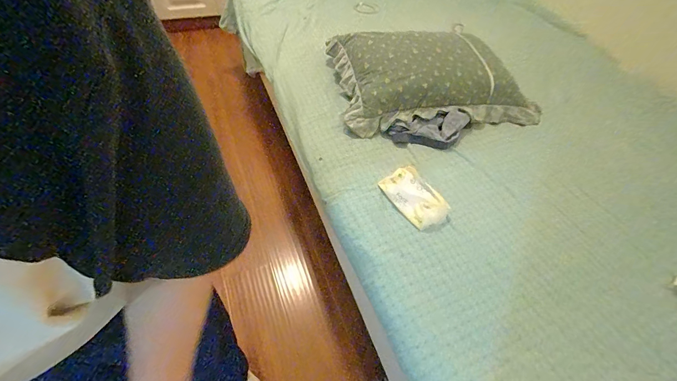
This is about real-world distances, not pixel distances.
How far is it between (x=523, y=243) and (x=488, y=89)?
0.552 metres

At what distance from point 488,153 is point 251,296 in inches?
37.76

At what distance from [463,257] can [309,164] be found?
0.494 metres

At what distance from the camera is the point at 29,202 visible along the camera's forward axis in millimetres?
185

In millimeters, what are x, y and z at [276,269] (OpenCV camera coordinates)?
(-241, 305, 1239)

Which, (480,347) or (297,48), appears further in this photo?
(297,48)

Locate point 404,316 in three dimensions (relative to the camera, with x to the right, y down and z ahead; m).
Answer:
(0.135, 0.256, 0.655)

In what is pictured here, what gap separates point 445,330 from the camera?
646mm

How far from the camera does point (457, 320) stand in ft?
2.180

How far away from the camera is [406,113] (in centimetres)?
100.9

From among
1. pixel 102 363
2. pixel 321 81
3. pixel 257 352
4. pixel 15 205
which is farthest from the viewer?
pixel 321 81

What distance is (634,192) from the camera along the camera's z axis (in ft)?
3.144

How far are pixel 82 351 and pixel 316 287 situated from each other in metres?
0.915

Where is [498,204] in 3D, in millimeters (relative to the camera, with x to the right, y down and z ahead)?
(446, 38, 898)

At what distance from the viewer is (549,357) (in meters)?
0.634

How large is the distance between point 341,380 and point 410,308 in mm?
524

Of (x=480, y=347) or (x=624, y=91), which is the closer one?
(x=480, y=347)

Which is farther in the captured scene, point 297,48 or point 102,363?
point 297,48

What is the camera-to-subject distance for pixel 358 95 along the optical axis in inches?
40.58

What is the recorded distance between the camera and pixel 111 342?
32.6cm

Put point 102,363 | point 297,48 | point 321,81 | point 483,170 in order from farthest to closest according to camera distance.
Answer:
point 297,48
point 321,81
point 483,170
point 102,363

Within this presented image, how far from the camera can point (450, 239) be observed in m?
0.804

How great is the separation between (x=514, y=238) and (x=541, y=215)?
0.448 ft
